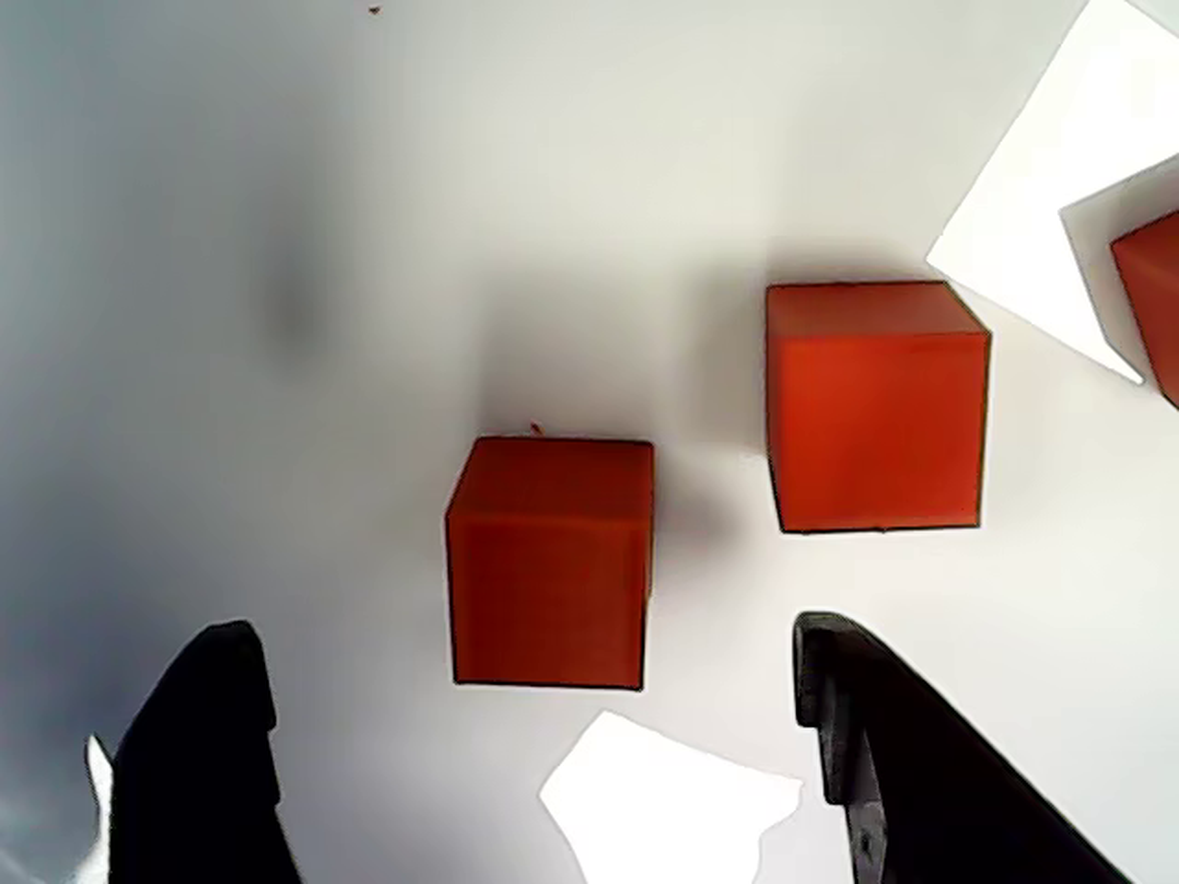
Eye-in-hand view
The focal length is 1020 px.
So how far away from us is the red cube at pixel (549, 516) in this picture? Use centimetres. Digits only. 11.0
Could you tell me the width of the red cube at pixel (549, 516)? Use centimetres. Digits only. 2.3
